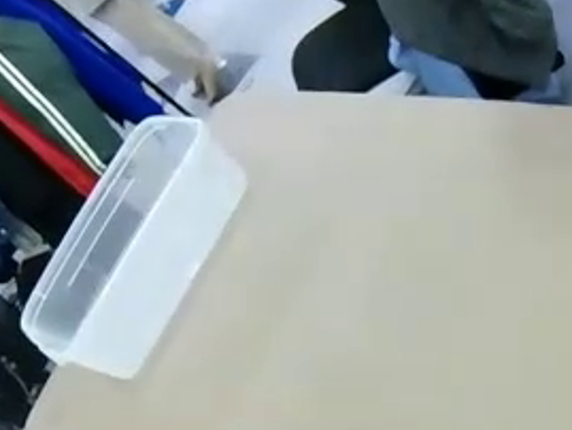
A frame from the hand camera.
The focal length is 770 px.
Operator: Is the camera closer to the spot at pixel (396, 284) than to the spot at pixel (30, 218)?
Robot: Yes.
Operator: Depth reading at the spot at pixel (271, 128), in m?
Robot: 1.003 metres.
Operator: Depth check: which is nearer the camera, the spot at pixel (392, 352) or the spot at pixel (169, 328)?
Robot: The spot at pixel (392, 352).
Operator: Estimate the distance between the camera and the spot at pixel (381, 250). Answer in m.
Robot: 0.717 metres.
